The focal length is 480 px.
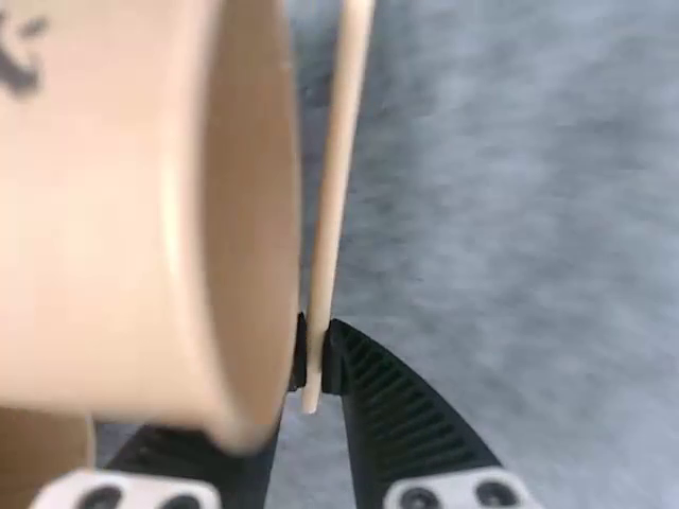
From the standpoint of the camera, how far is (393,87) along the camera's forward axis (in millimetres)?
117

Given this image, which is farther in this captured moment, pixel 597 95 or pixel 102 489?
pixel 597 95

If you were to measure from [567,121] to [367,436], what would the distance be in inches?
3.79

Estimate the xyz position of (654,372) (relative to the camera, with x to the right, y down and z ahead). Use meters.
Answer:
(0.114, 0.044, 0.173)

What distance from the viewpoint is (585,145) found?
0.433 feet

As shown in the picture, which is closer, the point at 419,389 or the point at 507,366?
the point at 419,389

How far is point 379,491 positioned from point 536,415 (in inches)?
4.54

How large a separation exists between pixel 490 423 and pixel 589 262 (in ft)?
0.214

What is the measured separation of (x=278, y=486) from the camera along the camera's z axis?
0.165 m

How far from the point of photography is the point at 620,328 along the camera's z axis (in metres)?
0.162

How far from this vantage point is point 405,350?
0.499 ft

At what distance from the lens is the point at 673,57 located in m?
0.126

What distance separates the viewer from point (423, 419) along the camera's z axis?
9.2 centimetres

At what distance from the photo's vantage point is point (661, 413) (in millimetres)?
183

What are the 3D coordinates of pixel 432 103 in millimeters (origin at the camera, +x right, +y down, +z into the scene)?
(24, -36, 119)

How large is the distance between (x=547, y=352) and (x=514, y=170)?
0.220 ft

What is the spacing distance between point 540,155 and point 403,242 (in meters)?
0.043

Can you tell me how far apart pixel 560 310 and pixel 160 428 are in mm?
124

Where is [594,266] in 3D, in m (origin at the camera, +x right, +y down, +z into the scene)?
(0.080, 0.005, 0.150)

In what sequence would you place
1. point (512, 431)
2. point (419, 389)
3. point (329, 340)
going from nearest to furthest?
point (419, 389), point (329, 340), point (512, 431)

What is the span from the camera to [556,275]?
14.8 centimetres

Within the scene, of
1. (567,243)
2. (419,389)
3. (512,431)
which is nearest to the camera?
(419,389)

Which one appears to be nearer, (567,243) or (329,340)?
(329,340)
